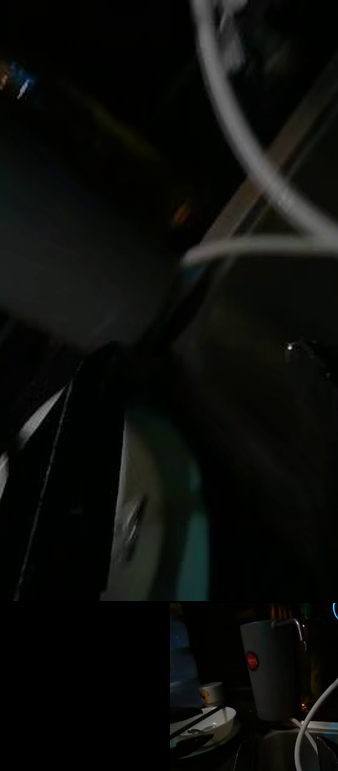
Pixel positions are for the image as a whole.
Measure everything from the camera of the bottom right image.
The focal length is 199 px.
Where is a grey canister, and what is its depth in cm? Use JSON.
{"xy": [269, 671], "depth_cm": 46.5}
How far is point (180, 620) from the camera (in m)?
0.639
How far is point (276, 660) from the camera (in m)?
0.456
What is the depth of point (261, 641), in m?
0.441
